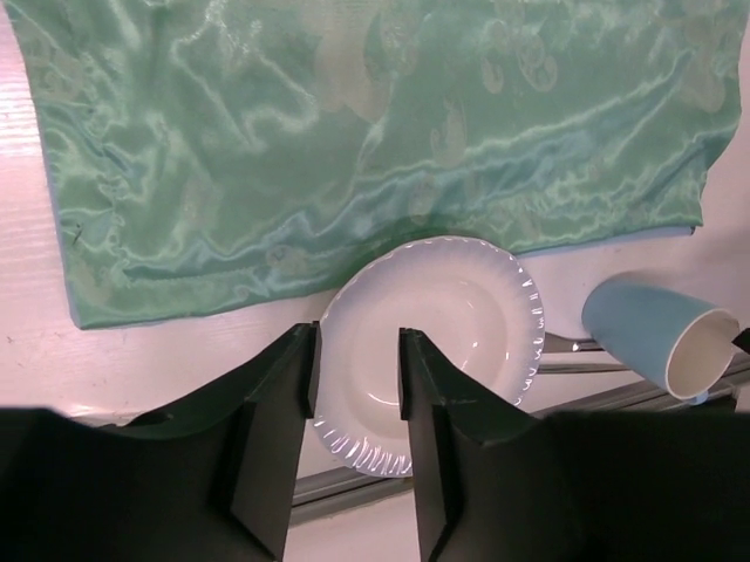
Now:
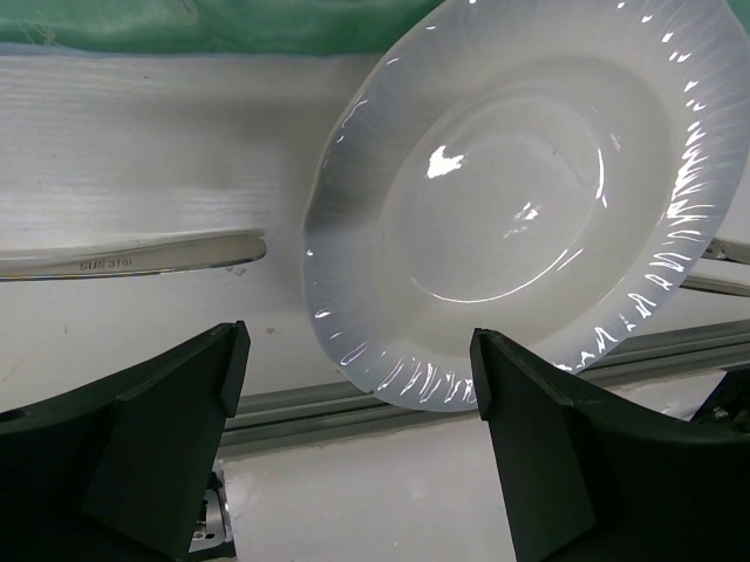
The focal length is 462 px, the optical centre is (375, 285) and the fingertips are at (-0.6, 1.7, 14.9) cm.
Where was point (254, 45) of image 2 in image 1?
[272, 297]
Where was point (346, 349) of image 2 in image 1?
[335, 442]
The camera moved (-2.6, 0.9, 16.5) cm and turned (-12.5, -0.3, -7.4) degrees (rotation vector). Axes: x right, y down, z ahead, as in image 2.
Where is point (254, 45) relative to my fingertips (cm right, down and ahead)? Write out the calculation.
Same point in image 1: (272, 297)
Lens distortion: small
With the camera's turn undone = (272, 297) rotated by (12.5, 0.3, 7.4) degrees = (278, 182)
Disparity in y = 182 - 45 = 137 px
Pixels from centre = 182 - 285 = -103 px
Depth = (focal length * move down - pixels from centre * move ahead) / disparity = (462 * 0.9 - (-103) * 16.5) / 137 = (415.8 - (-1699.5)) / 137 = 2115.3 / 137 = 15.4 cm
Right of the camera: about -4.1 cm
Down from the camera: about -8.1 cm
Offset = (right, down, depth) - fingertips = (-4.1, -8.1, 15.4) - (-0.6, 1.7, 14.9) = (-3.5, -9.8, 0.5) cm
Would the fingertips close on that exact spot? no
